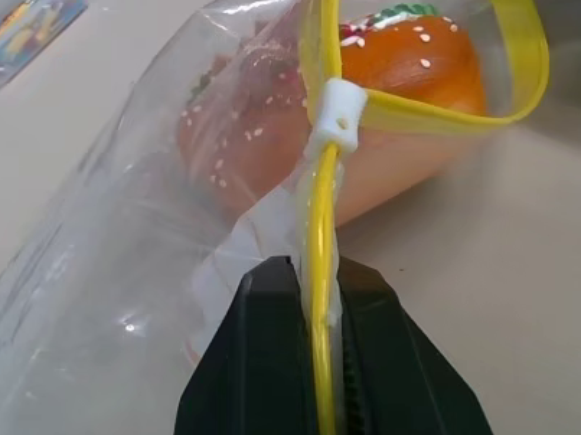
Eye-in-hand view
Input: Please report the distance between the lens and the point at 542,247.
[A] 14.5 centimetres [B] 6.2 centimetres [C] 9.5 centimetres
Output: [A]
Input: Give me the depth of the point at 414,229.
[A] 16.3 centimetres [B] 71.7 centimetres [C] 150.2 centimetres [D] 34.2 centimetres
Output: [A]
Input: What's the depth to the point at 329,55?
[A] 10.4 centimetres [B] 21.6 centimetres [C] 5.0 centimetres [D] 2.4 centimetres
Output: [A]
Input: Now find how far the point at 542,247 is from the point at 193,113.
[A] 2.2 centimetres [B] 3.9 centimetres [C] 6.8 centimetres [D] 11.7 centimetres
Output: [D]
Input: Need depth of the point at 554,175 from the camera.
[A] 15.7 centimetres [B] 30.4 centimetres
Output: [A]
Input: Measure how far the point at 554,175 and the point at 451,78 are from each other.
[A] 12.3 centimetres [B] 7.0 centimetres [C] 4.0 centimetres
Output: [C]
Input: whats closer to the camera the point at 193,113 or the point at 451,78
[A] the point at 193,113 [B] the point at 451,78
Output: [B]
